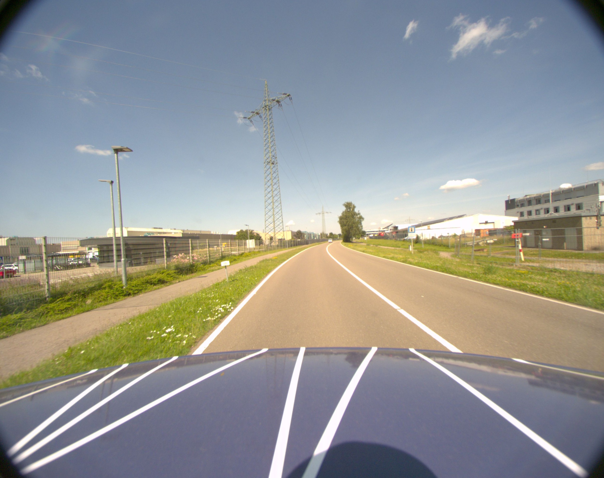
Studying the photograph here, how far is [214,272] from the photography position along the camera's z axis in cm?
1362

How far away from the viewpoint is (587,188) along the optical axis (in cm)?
5499

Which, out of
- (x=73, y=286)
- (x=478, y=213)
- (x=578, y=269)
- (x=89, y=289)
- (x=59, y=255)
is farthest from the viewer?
(x=478, y=213)

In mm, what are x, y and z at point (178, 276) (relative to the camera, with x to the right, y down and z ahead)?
(-6665, 1870, 11303)

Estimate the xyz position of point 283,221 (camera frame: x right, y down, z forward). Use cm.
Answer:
(-544, -545, 5967)

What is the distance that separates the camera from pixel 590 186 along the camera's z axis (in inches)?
2129

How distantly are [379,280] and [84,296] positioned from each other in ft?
32.6

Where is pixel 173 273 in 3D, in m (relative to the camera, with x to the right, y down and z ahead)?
(-6.64, 1.67, 10.89)

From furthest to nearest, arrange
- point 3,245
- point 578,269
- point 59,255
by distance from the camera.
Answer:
point 578,269
point 59,255
point 3,245

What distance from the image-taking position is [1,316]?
4.96 meters

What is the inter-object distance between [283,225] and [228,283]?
171 feet

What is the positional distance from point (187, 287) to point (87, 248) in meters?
3.44

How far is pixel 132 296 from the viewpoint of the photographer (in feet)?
24.9

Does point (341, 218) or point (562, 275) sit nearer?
point (562, 275)

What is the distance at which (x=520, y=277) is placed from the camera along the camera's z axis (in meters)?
7.81

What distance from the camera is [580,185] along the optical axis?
2224 inches

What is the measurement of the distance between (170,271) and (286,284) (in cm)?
722

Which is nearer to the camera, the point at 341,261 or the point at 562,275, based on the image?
the point at 562,275

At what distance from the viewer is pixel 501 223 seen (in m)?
64.2

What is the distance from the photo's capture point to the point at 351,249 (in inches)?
1170

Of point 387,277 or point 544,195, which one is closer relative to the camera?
point 387,277

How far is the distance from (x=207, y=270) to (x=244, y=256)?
9641mm

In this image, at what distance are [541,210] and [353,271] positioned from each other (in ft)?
307
